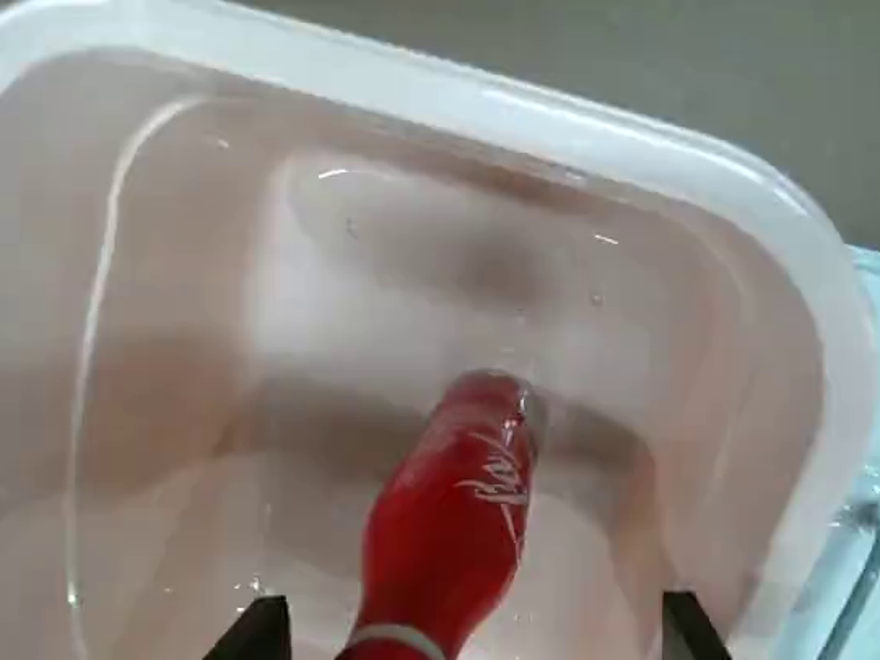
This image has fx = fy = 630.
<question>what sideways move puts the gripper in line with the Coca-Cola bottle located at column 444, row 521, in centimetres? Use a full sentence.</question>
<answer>I need to move sideways to line up with the Coca-Cola bottle located at column 444, row 521, and the move is 1.3 cm to the left.</answer>
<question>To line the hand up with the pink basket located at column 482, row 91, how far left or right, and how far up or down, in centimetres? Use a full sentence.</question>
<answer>Aiming the tool tip at the pink basket located at column 482, row 91 without moving forward requires 0.1 cm to the right and 11.6 cm up.</answer>
